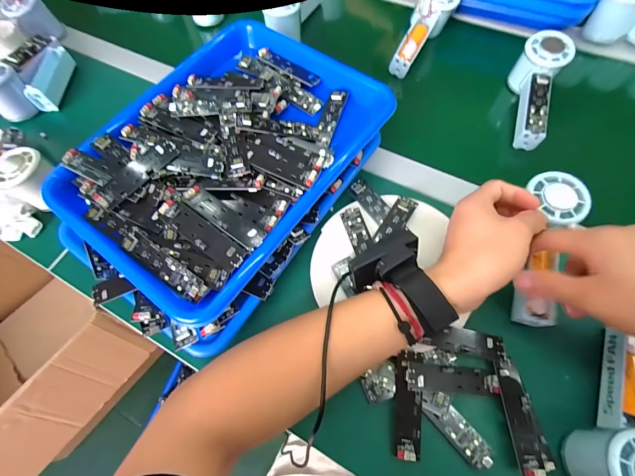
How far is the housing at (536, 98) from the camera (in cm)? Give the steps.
Opposite edges: (554, 29), (512, 147)
Physical size ≈ 16.5 cm
Apparent size = √((554 - 512)² + (147 - 29)²) = 125 px
Focal length ≈ 310 px
Distance = focal length × physical size / apparent size = 310 × 16.5 / 125 = 40.9 cm
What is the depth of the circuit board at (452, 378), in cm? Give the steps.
Opposite edges: (405, 376), (498, 382)
Physical size ≈ 8.6 cm
Apparent size = √((498 - 405)² + (382 - 376)²) = 93 px
Distance = focal length × physical size / apparent size = 310 × 8.6 / 93 = 28.7 cm
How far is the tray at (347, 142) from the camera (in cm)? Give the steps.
Opposite edges: (311, 47), (114, 268)
Physical size ≈ 33.9 cm
Apparent size = √((311 - 114)² + (268 - 47)²) = 296 px
Distance = focal length × physical size / apparent size = 310 × 33.9 / 296 = 35.5 cm
